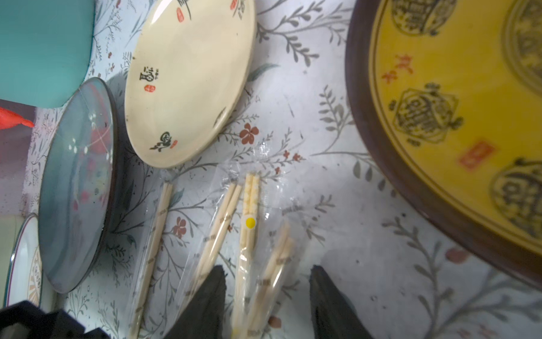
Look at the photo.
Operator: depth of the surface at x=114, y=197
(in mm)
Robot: Around 170mm.
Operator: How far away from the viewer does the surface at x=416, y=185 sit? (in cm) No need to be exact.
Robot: Around 7cm.
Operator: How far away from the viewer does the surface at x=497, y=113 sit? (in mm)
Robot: Around 71mm.
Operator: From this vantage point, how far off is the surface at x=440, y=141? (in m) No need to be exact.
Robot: Around 0.08m.
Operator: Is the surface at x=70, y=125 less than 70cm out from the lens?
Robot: Yes.
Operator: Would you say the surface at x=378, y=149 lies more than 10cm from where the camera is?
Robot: No.
